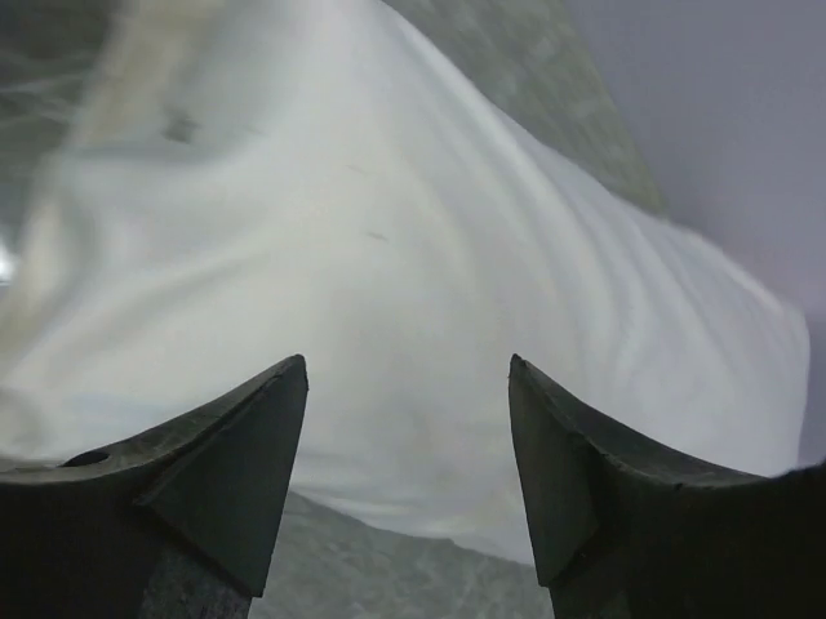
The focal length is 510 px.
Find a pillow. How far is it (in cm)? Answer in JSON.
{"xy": [316, 196], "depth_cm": 26.0}
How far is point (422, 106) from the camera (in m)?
0.295
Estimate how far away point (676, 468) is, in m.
0.071
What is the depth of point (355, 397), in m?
0.272
